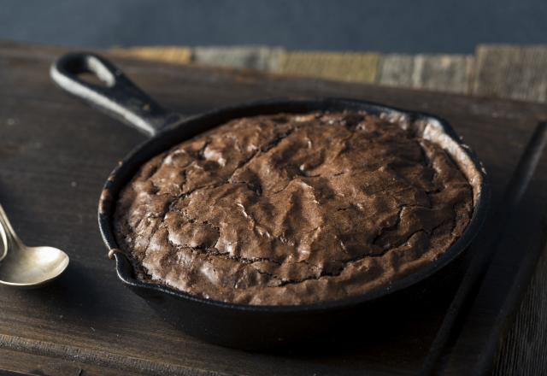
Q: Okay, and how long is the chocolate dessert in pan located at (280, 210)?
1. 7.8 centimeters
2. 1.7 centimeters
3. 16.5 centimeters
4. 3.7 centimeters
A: 3
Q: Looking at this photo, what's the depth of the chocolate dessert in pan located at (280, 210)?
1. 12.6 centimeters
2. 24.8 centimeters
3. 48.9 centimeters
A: 3
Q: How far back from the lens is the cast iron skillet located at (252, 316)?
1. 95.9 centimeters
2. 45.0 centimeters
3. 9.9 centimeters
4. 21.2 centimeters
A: 2
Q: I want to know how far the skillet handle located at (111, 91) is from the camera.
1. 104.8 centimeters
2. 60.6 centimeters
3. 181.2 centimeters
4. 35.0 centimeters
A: 2
